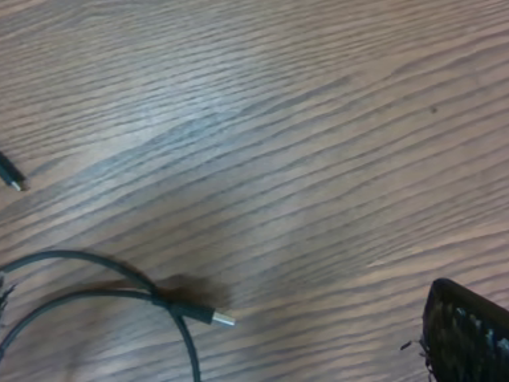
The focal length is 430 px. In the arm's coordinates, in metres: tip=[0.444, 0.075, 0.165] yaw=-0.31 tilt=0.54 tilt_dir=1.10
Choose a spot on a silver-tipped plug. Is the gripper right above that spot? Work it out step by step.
Silver-tipped plug: pixel (210, 318)
Spot straight below the gripper: (192, 227)
Error right in the image ≈ 0.010 m
Error up in the image ≈ -0.049 m
Image right, in the arm's axes = (cos(yaw), sin(yaw)) = (cos(-0.31), sin(-0.31)) = (0.952, -0.305)
Image up, in the arm's axes = (-sin(yaw), cos(yaw)) = (0.305, 0.952)
Move = error right * image right + error up * image up = 0.010 * (0.952, -0.305) + (-0.049) * (0.305, 0.952) = (-0.005, -0.050) m
Target = tip + move = (0.444, 0.075) + (-0.005, -0.050) = (0.439, 0.025) m
Length of the move = sqrt((-0.005)^2 + (-0.050)^2) = 0.050 m
Lined up (within 0.02 m)? 0.050 >= 0.02, so no
